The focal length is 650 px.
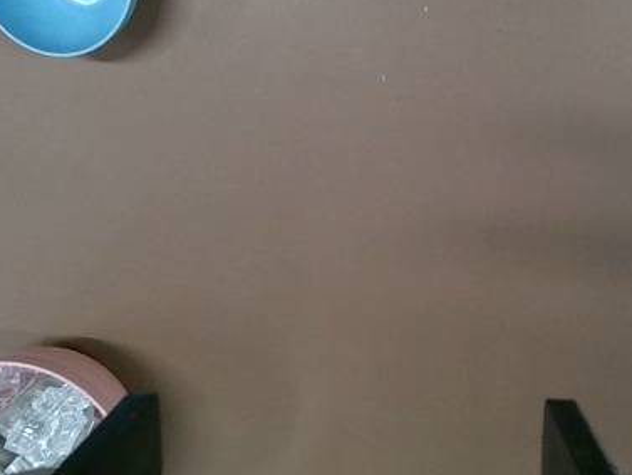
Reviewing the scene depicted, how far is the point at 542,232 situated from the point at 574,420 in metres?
0.489

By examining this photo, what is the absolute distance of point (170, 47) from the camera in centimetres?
59.7

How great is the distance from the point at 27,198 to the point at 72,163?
61 millimetres

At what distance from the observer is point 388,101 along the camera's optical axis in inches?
22.86

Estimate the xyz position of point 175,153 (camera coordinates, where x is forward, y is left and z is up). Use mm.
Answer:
(627, 131, 80)

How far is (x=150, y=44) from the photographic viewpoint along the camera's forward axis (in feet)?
1.964

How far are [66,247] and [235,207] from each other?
177mm

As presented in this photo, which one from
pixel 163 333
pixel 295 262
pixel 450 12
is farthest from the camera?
pixel 163 333

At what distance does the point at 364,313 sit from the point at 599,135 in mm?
280

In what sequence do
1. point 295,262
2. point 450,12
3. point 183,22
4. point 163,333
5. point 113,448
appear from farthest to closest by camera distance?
point 163,333
point 295,262
point 183,22
point 450,12
point 113,448

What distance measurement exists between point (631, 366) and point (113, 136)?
0.549 m

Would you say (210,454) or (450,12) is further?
(210,454)

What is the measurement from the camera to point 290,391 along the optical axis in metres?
0.686

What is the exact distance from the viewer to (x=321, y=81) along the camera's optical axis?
1.917 ft

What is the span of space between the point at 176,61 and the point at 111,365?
0.320 m

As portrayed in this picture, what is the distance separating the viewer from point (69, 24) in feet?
1.916

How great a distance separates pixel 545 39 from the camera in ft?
1.778

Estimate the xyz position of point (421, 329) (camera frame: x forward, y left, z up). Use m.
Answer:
(0.644, -0.105, -0.090)

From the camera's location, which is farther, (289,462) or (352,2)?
(289,462)

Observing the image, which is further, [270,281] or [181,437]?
[181,437]

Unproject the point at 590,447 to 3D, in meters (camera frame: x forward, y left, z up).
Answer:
(0.124, -0.054, -0.041)

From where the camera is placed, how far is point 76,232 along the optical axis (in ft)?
2.188

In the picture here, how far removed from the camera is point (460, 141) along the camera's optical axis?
0.581 meters
